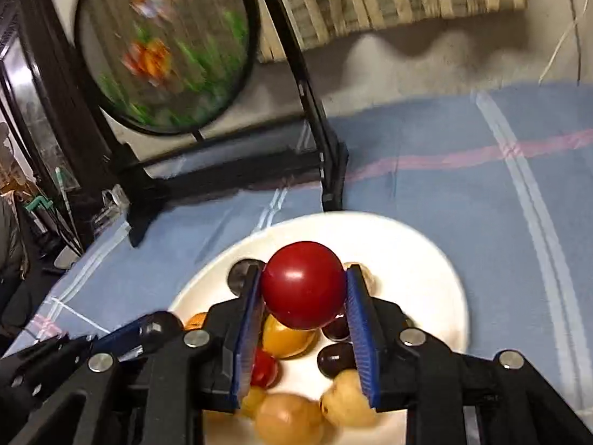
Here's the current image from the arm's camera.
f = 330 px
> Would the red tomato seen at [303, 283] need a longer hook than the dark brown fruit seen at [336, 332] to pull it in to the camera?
No
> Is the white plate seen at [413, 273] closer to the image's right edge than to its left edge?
Yes
